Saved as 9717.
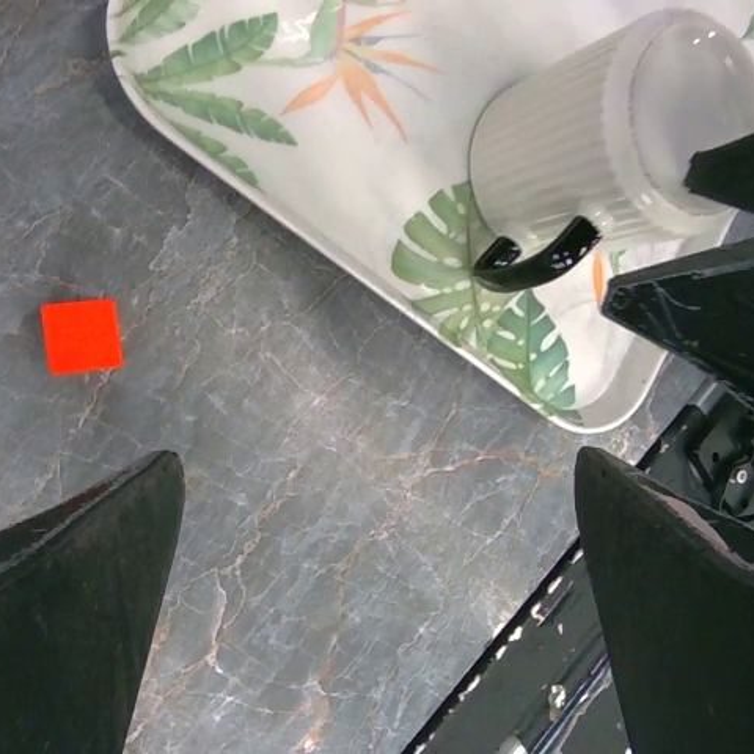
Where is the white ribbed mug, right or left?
right
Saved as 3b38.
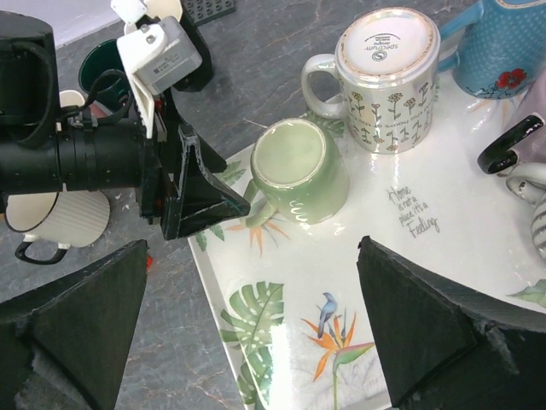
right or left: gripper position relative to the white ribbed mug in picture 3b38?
right
